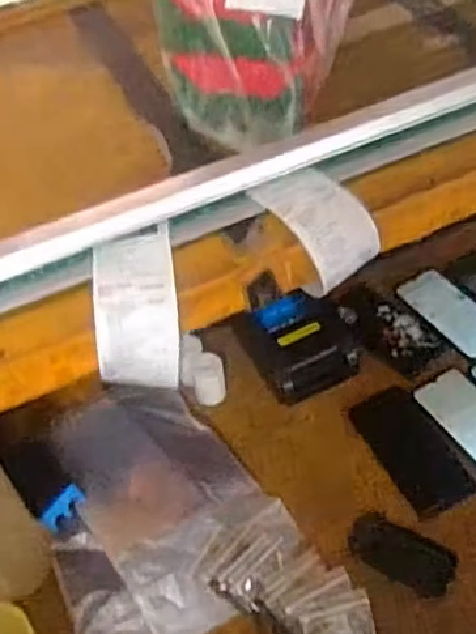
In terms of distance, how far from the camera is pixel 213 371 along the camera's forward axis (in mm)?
912

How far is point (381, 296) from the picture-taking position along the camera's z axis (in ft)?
3.31

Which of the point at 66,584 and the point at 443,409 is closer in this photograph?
the point at 66,584

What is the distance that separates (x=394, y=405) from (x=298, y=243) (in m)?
0.42

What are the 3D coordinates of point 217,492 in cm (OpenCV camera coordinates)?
(-2.2, 19.7, 82.8)

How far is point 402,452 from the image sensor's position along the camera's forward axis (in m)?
0.87

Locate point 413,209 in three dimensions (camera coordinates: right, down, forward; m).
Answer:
(0.138, -0.083, 0.581)

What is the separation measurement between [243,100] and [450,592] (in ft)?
1.70

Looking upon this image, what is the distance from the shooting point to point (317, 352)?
3.058 ft

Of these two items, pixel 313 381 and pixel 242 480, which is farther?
pixel 313 381

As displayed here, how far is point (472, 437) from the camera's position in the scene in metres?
0.86

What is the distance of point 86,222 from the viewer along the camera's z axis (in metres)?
0.56

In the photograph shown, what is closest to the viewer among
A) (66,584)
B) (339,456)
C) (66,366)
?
(66,366)

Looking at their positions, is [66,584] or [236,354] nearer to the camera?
[66,584]

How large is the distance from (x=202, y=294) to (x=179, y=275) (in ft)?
0.07

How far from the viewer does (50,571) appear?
82.1 centimetres

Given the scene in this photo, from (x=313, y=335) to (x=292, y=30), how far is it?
452 mm

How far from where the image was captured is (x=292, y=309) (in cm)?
94.6

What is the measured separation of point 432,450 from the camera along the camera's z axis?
862 mm

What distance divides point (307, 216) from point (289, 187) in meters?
0.03

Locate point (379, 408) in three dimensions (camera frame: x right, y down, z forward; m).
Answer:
(0.175, 0.113, 0.902)

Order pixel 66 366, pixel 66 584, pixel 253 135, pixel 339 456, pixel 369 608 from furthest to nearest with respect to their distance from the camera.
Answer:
pixel 339 456 > pixel 66 584 > pixel 369 608 > pixel 253 135 > pixel 66 366

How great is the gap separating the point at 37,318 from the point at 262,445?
1.454ft
